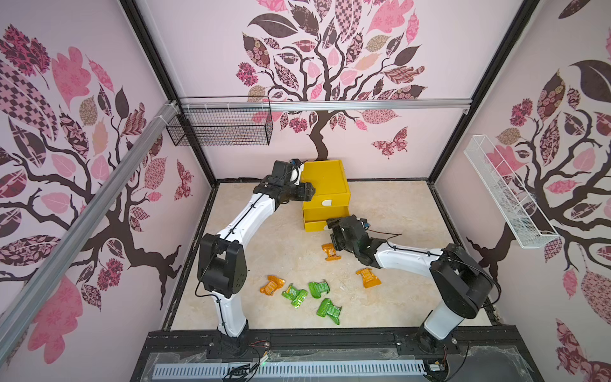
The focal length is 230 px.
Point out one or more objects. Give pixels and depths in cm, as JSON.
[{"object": "black wire basket", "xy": [197, 121], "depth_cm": 107.0}, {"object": "black base frame", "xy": [480, 355], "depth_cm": 73.2}, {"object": "white wire basket", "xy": [519, 212], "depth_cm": 76.2}, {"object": "white slotted cable duct", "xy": [412, 367], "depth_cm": 71.6}]
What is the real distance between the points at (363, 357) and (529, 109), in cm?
93.7
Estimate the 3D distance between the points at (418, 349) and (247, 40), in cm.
117.4
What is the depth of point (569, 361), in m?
0.62
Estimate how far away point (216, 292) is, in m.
0.53
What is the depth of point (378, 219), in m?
1.07
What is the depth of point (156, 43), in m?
0.82
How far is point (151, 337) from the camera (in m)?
0.78
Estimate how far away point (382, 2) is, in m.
0.72
